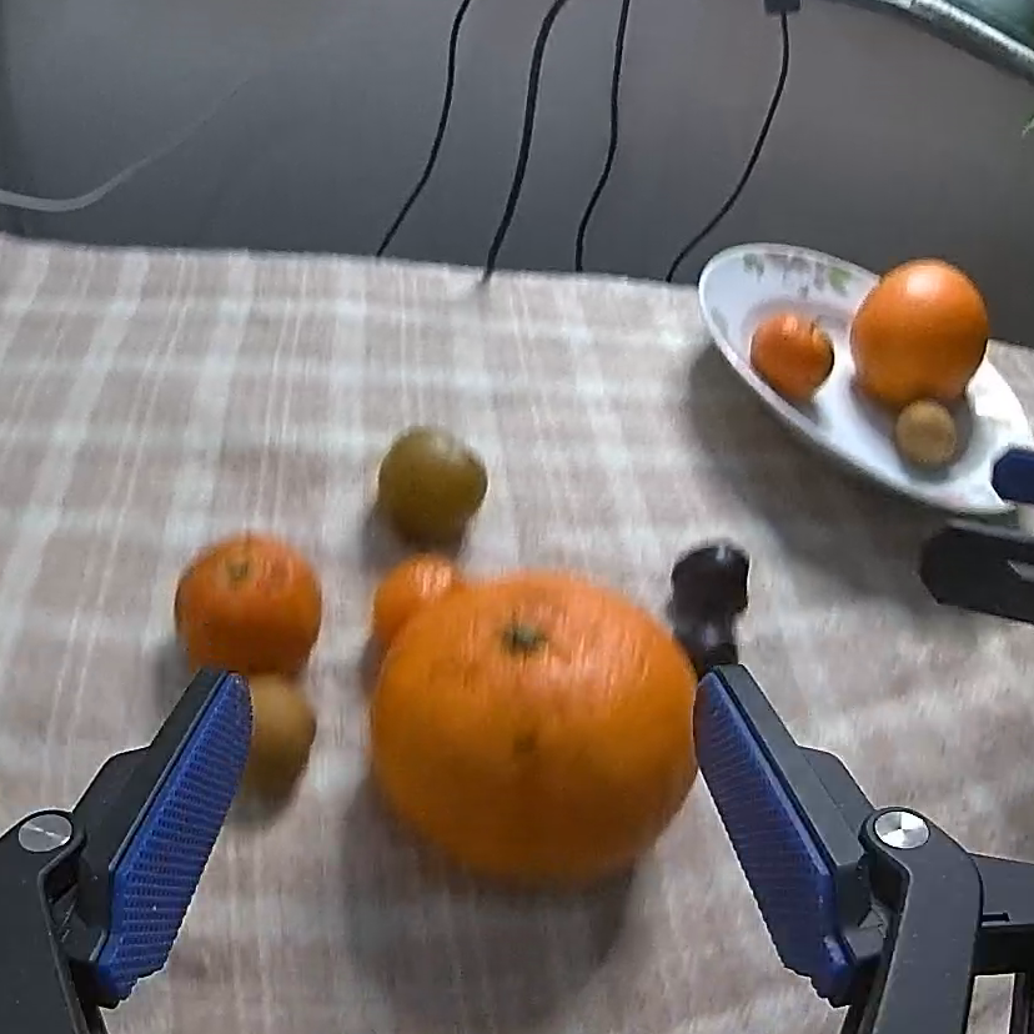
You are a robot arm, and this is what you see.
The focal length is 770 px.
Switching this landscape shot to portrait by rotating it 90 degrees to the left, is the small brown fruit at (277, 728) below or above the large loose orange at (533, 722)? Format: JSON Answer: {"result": "below"}
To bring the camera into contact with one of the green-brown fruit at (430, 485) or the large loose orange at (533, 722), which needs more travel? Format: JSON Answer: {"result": "the green-brown fruit"}
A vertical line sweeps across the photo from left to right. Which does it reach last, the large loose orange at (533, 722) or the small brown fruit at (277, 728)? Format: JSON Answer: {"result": "the large loose orange"}
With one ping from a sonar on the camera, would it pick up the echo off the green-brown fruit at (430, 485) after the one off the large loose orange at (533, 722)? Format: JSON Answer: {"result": "yes"}
